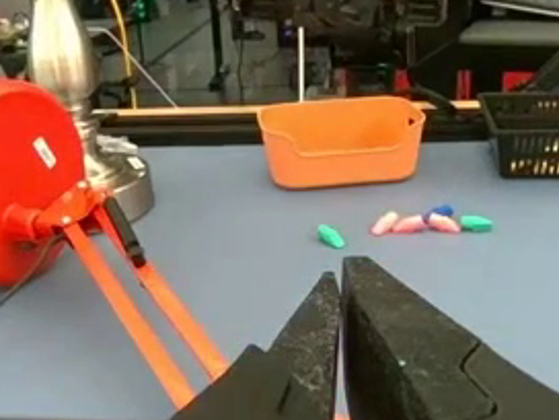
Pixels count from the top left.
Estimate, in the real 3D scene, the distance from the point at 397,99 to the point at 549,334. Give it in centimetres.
33.5
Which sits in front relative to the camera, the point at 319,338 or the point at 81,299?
point at 319,338
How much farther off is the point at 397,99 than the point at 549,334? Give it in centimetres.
27.6
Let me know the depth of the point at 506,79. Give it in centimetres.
101.3
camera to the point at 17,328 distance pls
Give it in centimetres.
43.6
